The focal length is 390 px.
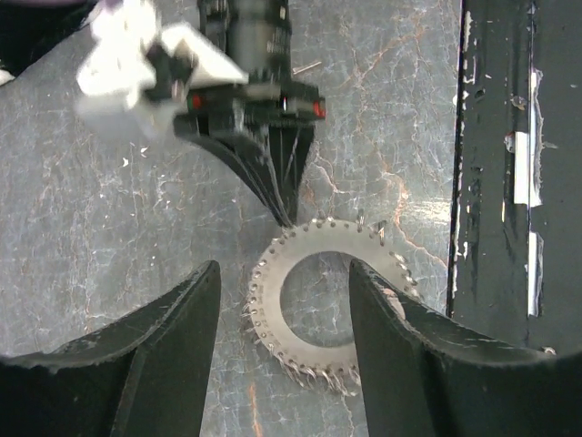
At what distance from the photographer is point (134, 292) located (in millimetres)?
404

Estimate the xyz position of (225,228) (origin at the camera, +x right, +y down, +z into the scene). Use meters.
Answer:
(-0.067, 0.011, 0.401)

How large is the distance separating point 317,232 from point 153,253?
0.614 ft

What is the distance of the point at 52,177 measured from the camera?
457 millimetres

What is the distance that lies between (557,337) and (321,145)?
0.266 metres

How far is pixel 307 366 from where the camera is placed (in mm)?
339

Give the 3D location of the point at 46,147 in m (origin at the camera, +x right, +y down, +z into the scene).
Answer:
(-0.295, -0.085, 0.469)

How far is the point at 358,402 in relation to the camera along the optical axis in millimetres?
340

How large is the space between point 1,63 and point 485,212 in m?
0.580

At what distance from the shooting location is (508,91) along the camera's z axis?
1.233 feet

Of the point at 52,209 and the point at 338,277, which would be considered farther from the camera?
the point at 52,209

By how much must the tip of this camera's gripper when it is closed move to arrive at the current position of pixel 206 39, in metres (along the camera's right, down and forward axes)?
(-0.048, -0.127, 0.088)

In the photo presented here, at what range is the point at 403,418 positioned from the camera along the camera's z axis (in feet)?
0.267

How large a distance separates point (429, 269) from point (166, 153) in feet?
0.981

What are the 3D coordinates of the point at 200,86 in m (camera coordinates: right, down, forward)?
(-0.050, -0.072, 0.216)

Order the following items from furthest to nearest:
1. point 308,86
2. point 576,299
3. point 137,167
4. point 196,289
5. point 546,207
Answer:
point 137,167 → point 546,207 → point 576,299 → point 308,86 → point 196,289

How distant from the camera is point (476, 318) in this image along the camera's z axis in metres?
0.336

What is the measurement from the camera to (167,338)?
0.085 m

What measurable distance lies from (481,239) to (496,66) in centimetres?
17.3

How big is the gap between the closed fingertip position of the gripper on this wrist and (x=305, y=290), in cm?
22.7

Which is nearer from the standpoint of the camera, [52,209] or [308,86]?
[308,86]

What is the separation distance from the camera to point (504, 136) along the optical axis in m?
0.367

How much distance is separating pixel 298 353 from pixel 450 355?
0.961 ft

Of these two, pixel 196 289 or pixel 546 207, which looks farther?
pixel 546 207

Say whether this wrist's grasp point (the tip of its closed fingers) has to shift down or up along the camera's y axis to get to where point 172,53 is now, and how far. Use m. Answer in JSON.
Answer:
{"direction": "up", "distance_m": 0.092}

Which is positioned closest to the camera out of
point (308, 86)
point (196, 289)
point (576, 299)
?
point (196, 289)

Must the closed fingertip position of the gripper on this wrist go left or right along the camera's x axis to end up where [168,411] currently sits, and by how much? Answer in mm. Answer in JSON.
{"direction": "left", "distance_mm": 24}
